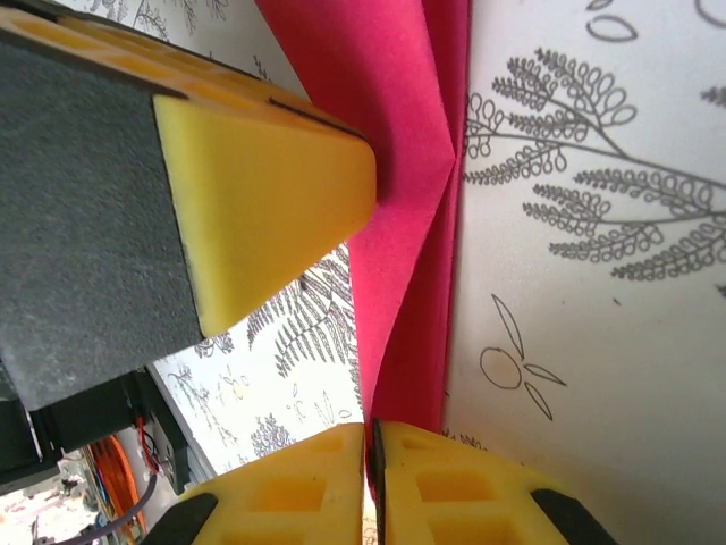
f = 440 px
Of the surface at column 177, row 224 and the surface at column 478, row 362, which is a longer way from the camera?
surface at column 478, row 362
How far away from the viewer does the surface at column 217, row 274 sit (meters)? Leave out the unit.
0.064
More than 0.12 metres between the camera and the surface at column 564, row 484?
No
